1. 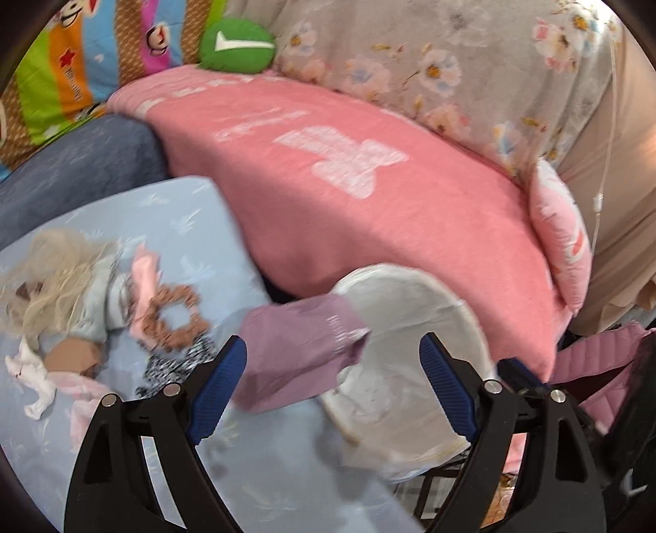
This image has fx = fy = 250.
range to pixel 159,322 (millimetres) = 205
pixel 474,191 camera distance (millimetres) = 546
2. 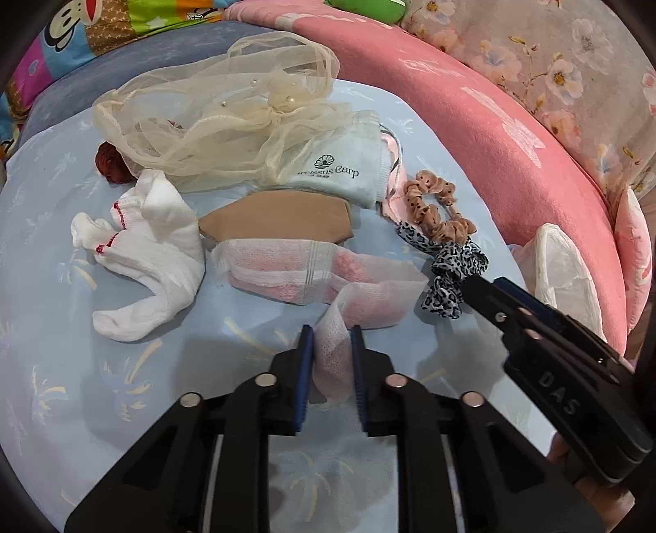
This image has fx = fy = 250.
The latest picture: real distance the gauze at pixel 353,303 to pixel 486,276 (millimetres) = 149
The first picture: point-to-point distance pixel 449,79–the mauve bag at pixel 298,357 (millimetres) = 923
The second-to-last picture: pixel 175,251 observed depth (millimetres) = 277
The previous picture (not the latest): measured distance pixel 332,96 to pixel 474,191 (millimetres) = 604
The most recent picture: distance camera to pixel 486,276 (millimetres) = 198
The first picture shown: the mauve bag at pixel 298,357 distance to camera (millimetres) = 194
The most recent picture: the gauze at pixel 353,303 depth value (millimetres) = 122
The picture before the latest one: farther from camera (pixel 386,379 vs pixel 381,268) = pixel 386,379
